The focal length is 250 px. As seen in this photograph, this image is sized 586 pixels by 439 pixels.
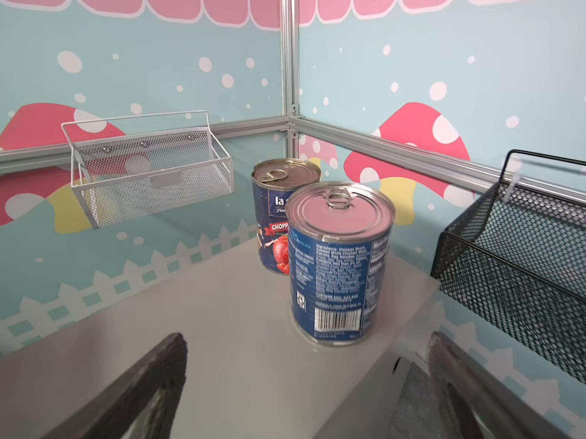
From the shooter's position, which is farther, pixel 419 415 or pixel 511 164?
pixel 419 415

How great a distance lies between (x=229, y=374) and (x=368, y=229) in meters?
0.155

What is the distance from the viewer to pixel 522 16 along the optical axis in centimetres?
28.4

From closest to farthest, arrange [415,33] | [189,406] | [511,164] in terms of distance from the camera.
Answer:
[189,406], [511,164], [415,33]

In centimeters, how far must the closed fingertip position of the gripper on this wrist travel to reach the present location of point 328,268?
8.4

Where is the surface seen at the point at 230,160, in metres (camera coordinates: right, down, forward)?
(-0.124, -0.112, 0.496)

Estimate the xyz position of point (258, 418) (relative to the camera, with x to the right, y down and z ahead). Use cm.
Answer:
(-2.3, 13.1, 18.1)

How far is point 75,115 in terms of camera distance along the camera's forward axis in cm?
47.2

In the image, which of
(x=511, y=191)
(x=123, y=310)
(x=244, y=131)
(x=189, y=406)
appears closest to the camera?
(x=189, y=406)

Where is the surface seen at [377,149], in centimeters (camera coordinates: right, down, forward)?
(17.1, -13.2, 48.1)

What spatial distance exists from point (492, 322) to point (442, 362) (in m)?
0.247

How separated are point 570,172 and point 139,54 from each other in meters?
0.720

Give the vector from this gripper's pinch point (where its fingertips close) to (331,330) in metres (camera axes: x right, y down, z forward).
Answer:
(0.029, 0.041, 0.116)

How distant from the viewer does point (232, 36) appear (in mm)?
555

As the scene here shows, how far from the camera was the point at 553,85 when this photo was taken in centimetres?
28.0

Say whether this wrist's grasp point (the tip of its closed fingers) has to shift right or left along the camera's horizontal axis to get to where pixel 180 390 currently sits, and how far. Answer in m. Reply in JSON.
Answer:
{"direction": "left", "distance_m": 0.046}

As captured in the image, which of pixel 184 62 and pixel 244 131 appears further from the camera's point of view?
pixel 244 131

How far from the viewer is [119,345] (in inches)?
9.02

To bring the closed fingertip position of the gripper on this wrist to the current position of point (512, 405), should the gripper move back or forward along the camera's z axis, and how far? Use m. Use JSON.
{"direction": "back", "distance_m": 0.035}

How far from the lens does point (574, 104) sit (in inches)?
10.64

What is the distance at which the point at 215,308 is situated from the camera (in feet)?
0.844

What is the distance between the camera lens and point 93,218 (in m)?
0.424

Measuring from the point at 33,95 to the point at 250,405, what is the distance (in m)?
0.577

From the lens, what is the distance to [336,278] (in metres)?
0.179

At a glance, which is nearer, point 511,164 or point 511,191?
point 511,191

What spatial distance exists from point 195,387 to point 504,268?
28.5cm

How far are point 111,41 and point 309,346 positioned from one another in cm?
58.4
